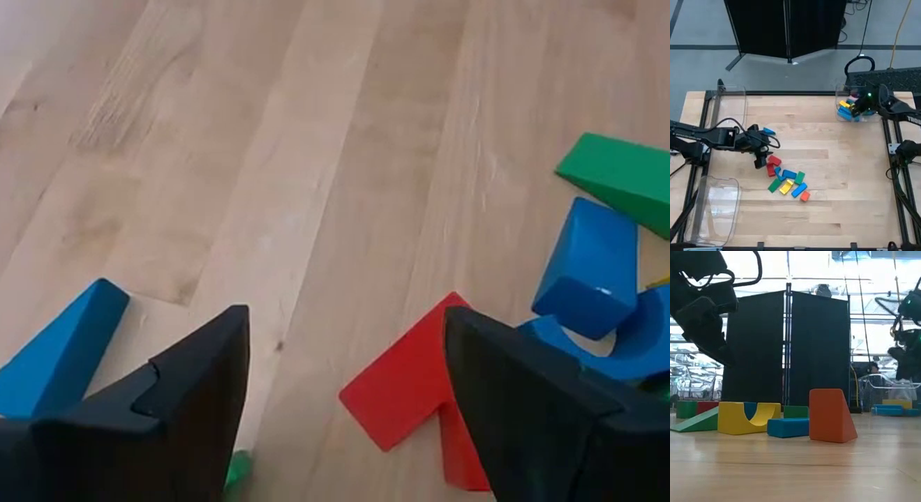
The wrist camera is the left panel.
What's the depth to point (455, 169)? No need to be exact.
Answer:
Around 23 centimetres.
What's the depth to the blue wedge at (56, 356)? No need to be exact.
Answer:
Around 17 centimetres.
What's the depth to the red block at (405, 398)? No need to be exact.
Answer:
Around 18 centimetres.
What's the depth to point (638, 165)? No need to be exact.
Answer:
Around 22 centimetres.
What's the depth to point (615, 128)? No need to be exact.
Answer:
Around 24 centimetres.
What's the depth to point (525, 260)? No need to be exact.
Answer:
Around 21 centimetres.
